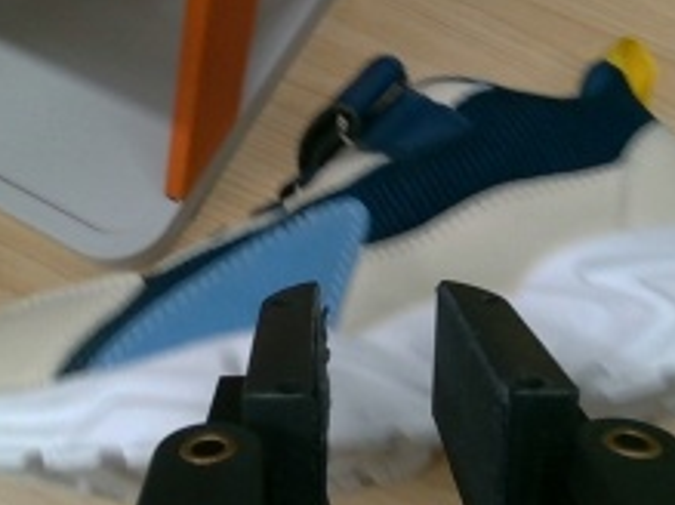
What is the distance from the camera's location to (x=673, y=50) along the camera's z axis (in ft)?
0.837

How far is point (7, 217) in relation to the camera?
9.44 inches

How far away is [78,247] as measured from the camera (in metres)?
0.226

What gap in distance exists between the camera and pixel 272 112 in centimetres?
25.1

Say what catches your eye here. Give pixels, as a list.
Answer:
- sneaker (565, 229)

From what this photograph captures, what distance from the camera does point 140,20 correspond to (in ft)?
0.849

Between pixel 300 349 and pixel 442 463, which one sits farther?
pixel 442 463

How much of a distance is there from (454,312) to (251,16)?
150 mm

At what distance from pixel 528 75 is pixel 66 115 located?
17.1cm

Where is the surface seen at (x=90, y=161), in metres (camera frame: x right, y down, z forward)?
(-0.088, -0.032, 0.240)

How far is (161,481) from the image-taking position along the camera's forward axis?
0.063 metres

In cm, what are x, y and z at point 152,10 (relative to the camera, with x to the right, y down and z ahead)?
(-7.1, -9.3, 26.0)

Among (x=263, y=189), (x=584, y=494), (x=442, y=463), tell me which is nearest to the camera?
(x=584, y=494)

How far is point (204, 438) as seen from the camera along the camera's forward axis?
70 millimetres

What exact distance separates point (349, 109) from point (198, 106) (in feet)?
0.179

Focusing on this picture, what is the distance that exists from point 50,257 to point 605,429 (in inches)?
8.21

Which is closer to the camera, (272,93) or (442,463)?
(442,463)

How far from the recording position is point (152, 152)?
0.240 m
